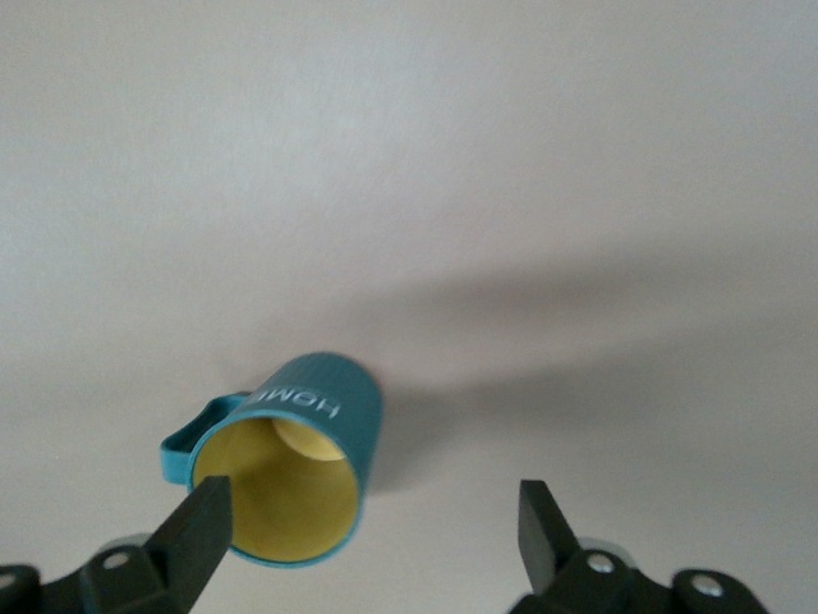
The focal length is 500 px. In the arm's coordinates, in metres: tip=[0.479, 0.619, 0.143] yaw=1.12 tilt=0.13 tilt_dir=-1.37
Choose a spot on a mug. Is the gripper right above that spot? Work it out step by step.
Mug: at (290, 441)
Where the gripper would land: (416, 361)
Error right in the picture ≈ -0.078 m
Error up in the picture ≈ -0.049 m
Picture right, in the arm's axes = (cos(yaw), sin(yaw)) = (cos(1.12), sin(1.12)) = (0.436, 0.900)
Picture up, in the arm's axes = (-sin(yaw), cos(yaw)) = (-0.900, 0.436)
Move = error right × picture right + error up × picture up = -0.078 × (0.436, 0.900) + (-0.049) × (-0.900, 0.436) = (0.010, -0.092) m
Target = tip + move = (0.479, 0.619) + (0.010, -0.092) = (0.489, 0.527) m
Distance to move = √(0.010² + (-0.092)²) = 0.093 m
Lined up (within 0.02 m)? 0.093 ≥ 0.02, so no
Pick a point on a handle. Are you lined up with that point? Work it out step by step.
Handle: at (174, 450)
Where the gripper would land: (416, 361)
Error right in the picture ≈ -0.126 m
Error up in the picture ≈ -0.034 m
Picture right, in the arm's axes = (cos(yaw), sin(yaw)) = (cos(1.12), sin(1.12)) = (0.436, 0.900)
Picture up, in the arm's axes = (-sin(yaw), cos(yaw)) = (-0.900, 0.436)
Move = error right × picture right + error up × picture up = -0.126 × (0.436, 0.900) + (-0.034) × (-0.900, 0.436) = (-0.024, -0.128) m
Target = tip + move = (0.479, 0.619) + (-0.024, -0.128) = (0.455, 0.491) m
Distance to move = √((-0.024)² + (-0.128)²) = 0.130 m
Lined up (within 0.02 m)? 0.130 ≥ 0.02, so no
